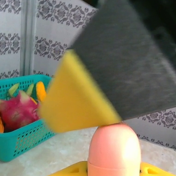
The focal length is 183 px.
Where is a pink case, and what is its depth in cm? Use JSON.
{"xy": [114, 160], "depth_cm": 6.6}
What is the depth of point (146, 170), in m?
0.080
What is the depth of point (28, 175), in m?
0.403
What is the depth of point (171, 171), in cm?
52.5
